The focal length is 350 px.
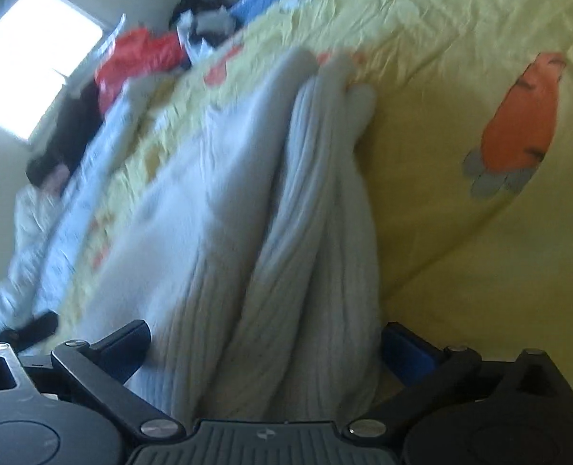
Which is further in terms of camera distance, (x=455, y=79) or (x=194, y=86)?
(x=194, y=86)

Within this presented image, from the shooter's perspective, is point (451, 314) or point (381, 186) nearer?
point (451, 314)

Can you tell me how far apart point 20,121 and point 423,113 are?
2390 mm

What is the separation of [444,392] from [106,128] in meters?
0.849

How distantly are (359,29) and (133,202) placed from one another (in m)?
0.413

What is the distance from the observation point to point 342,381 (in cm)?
10.7

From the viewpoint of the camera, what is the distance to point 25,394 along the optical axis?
0.172ft

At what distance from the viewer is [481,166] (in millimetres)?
149

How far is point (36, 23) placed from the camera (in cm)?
168.0

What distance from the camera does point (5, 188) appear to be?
1637 mm

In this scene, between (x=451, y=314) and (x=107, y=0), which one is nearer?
(x=451, y=314)

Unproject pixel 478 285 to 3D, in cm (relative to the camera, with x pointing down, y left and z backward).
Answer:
(2.1, -7.8, -12.7)

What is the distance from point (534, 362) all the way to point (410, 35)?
0.254 metres

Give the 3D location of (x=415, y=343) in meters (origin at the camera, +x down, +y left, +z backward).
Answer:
(0.033, -0.039, -0.098)

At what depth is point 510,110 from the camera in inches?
5.81

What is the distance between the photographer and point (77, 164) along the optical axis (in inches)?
39.26

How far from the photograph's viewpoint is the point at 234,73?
47.3 centimetres
